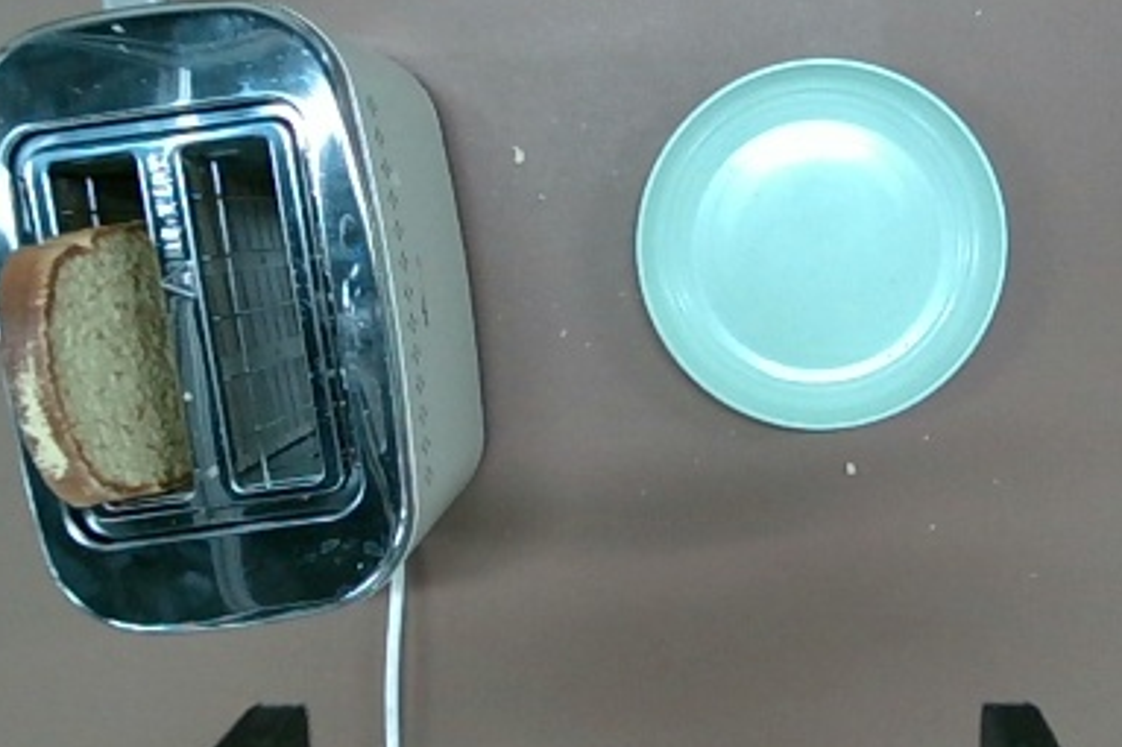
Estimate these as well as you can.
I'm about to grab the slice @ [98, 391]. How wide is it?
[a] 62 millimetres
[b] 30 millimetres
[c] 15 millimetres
[a] 62 millimetres
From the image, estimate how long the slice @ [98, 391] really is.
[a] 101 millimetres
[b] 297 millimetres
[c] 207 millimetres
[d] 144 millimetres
[a] 101 millimetres
